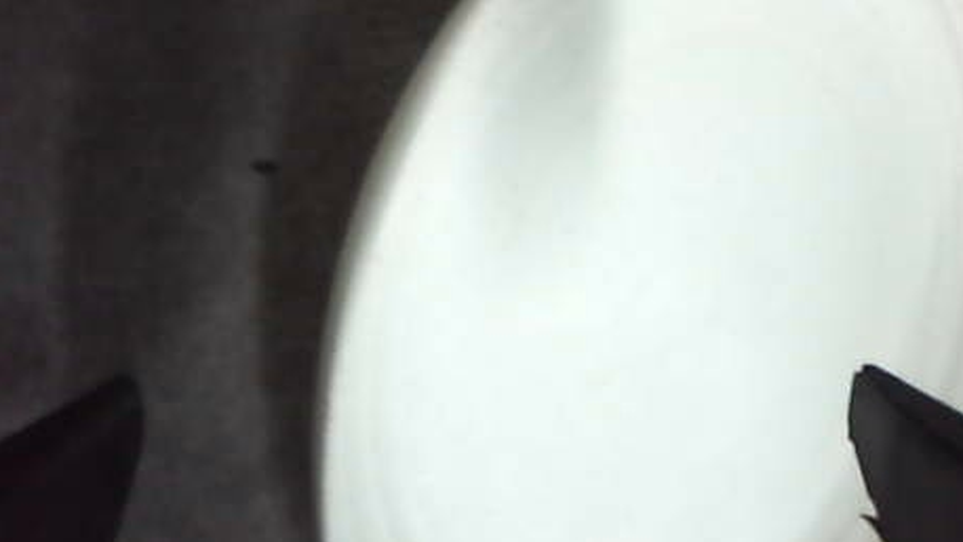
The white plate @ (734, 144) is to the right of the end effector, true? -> Yes
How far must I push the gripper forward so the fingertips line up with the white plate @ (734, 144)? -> Close to 3.3in.
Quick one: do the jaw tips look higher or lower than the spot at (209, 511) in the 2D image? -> In the 2D image, the jaw tips appear higher than the spot at (209, 511).
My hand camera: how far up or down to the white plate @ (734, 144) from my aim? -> Just 0.2in up.
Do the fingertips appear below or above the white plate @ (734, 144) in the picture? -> The fingertips appear below the white plate @ (734, 144) in the picture.
